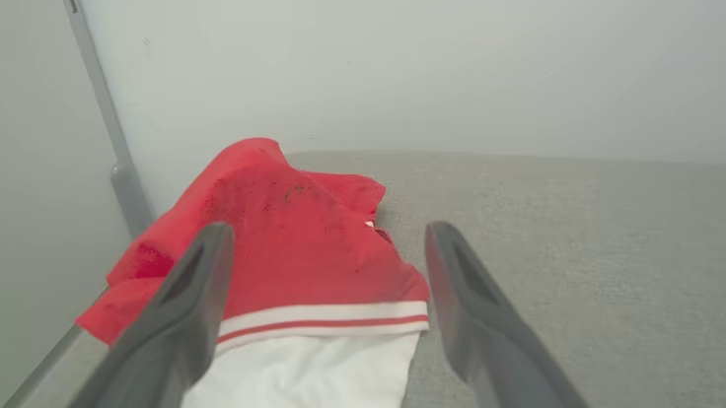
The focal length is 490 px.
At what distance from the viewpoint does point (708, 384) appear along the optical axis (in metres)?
0.230

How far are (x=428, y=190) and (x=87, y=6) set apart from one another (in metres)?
0.597

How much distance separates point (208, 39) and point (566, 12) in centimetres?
45.8

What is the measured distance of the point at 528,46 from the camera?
56.5cm

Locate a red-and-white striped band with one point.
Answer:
[322,319]

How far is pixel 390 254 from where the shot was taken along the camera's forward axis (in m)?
0.258

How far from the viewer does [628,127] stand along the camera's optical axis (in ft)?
1.921

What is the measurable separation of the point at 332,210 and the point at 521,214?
0.575 ft

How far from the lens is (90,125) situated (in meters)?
0.721

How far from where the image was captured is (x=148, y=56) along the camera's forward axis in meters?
0.700

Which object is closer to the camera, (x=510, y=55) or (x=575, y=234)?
(x=575, y=234)

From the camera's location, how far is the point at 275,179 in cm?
24.4

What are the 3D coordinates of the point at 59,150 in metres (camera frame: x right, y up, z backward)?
(-0.440, 0.078, -0.676)

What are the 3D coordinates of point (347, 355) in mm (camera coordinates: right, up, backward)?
(-8, -82, -260)

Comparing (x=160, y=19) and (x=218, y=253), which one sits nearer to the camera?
(x=218, y=253)

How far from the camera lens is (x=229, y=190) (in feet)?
0.783

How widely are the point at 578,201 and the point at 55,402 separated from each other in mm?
376

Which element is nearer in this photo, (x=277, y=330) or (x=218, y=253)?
(x=218, y=253)
